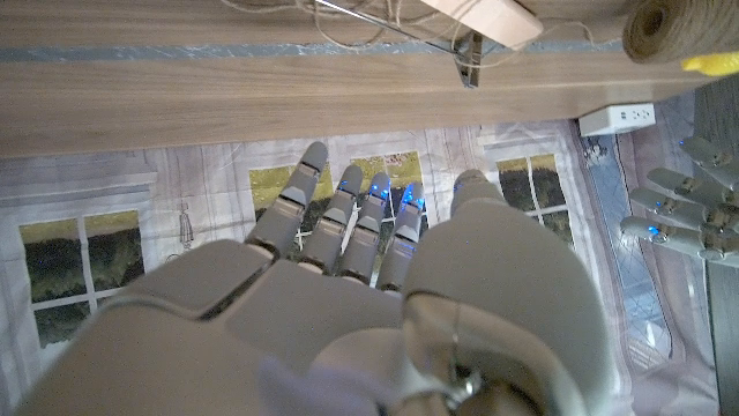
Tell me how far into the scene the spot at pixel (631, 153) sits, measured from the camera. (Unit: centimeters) roughly 69.6 cm
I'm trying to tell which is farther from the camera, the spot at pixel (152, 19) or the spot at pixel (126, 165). the spot at pixel (126, 165)
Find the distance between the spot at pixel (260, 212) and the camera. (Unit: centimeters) roughly 48.9 cm
